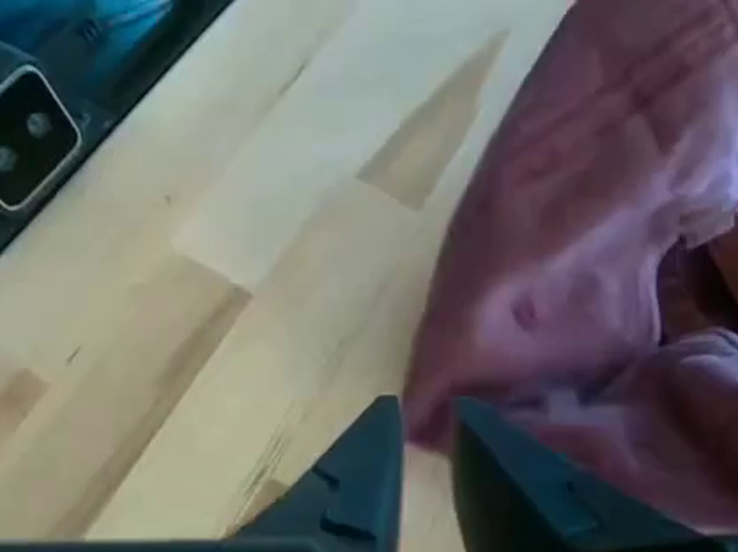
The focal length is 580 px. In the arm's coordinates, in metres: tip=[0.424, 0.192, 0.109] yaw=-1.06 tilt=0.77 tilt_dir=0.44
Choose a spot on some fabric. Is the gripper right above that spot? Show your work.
Fabric: at (586, 315)
Going straight down, the gripper lands at: (385, 490)
Gap right in the image ≈ 0.057 m
Gap up in the image ≈ 0.045 m
Image right, in the arm's axes = (cos(yaw), sin(yaw)) = (cos(-1.06), sin(-1.06)) = (0.489, -0.872)
Image up, in the arm's axes = (-sin(yaw), cos(yaw)) = (0.872, 0.489)
Move = gap right × image right + gap up × image up = 0.057 × (0.489, -0.872) + 0.045 × (0.872, 0.489) = (0.067, -0.028) m
Target = tip + move = (0.424, 0.192) + (0.067, -0.028) = (0.491, 0.164) m
Length of the move = √(0.067² + (-0.028)²) = 0.073 m
Lined up (within 0.02 m)? 0.073 ≥ 0.02, so no
